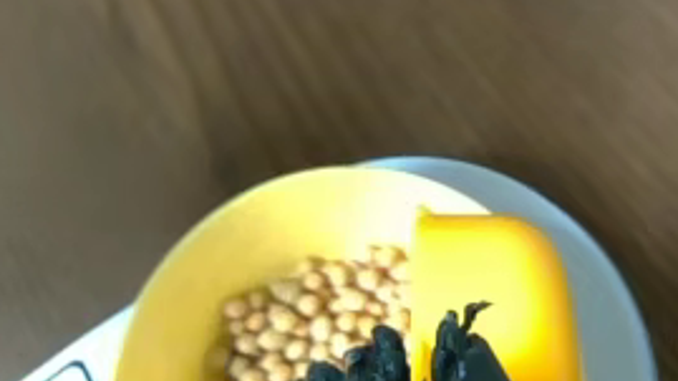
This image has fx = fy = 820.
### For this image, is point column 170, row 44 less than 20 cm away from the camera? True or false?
false

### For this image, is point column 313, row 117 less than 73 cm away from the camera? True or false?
true

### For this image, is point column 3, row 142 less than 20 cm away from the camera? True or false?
false

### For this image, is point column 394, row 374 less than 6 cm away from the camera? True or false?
false

